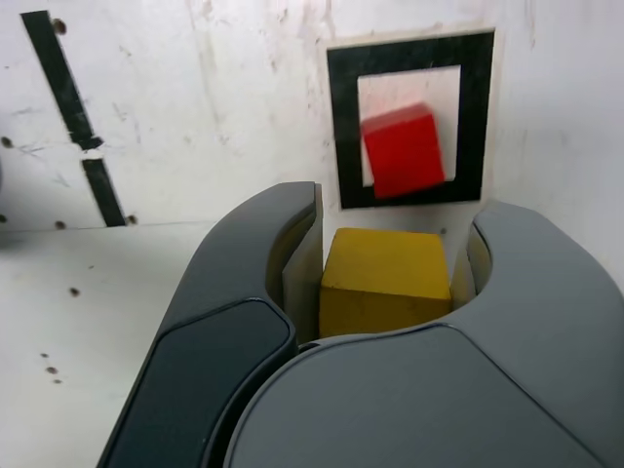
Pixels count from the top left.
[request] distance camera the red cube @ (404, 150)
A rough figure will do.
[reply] 0.21 meters
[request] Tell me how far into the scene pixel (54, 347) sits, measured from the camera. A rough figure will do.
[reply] 0.38 meters
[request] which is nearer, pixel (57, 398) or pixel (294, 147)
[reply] pixel (294, 147)
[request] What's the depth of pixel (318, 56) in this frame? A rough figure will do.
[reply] 0.23 meters
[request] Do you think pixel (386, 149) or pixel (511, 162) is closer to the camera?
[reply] pixel (386, 149)
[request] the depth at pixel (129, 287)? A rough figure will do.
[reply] 0.33 meters
